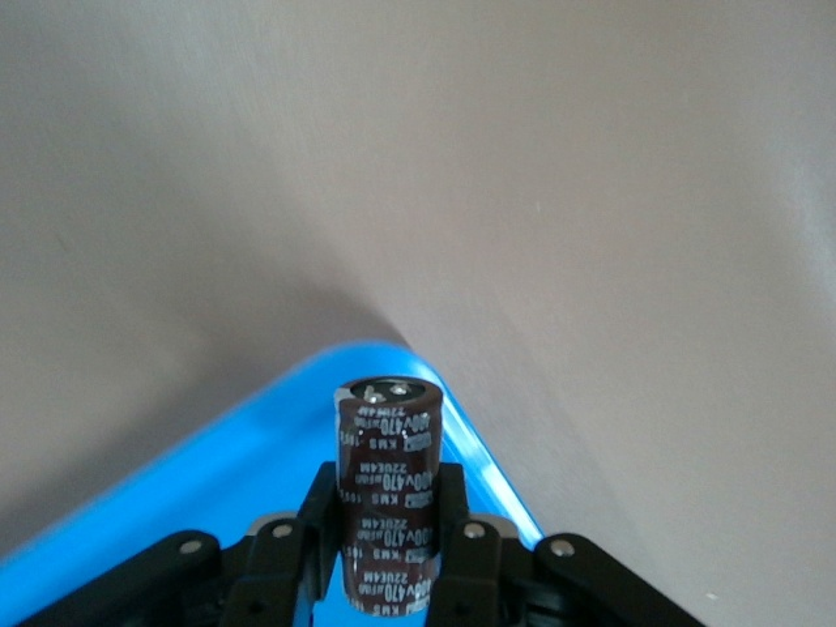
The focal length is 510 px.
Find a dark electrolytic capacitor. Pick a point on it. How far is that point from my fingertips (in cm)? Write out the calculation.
Where the fingertips would meet: pixel (390, 510), depth ≈ 16.4 cm
Dark electrolytic capacitor: pixel (387, 414), depth ≈ 12.9 cm
Ahead = object depth − fingertip depth = 12.9 − 16.4 = -3.5 cm
Right of the fingertips ≈ 0.1 cm
Down from the fingertips ≈ -3.8 cm
Total distance = √(ahead² + right² + down²) = √((-3.5)² + 0.1² + (-3.8)²) = 5.2 cm
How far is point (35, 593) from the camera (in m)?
0.18
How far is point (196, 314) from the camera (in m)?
0.20
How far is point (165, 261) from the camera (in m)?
0.20
